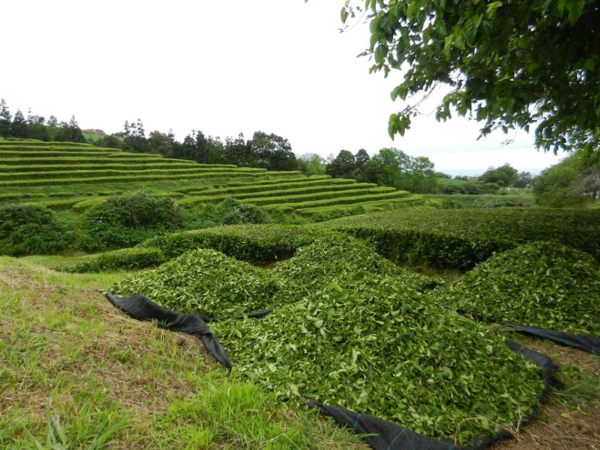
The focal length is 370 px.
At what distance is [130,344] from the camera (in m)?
2.58

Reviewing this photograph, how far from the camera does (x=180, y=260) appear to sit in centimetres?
446

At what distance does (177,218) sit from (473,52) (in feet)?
44.1

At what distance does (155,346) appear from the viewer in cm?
261

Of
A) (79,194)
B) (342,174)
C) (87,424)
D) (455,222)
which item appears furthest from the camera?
(342,174)

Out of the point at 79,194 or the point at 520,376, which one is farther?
the point at 79,194

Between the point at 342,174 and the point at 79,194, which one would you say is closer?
the point at 79,194

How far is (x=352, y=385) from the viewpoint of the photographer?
2.24 m

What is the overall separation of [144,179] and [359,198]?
11.8m

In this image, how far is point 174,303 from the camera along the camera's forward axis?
11.5 feet

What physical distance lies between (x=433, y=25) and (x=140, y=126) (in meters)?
40.4

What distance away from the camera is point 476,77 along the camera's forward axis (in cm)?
328

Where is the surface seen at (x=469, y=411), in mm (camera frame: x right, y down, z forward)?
(994, 1093, 2176)

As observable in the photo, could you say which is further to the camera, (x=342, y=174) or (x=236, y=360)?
(x=342, y=174)

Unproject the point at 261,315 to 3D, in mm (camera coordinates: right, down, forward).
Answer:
(-356, 849, 3448)

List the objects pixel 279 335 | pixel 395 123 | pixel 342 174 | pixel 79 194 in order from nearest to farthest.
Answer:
pixel 279 335, pixel 395 123, pixel 79 194, pixel 342 174

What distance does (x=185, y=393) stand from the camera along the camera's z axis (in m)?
2.12

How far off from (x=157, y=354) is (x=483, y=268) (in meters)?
3.81

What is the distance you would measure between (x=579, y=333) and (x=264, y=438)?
3031 mm

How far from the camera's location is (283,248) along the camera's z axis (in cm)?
684

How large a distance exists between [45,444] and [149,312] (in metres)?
1.79

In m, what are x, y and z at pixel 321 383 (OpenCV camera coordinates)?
(0.13, 0.98, 2.28)

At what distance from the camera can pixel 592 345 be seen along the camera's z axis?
3.11m
